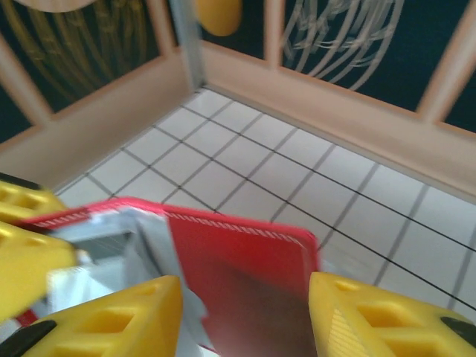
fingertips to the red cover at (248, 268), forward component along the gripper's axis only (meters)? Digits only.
0.014
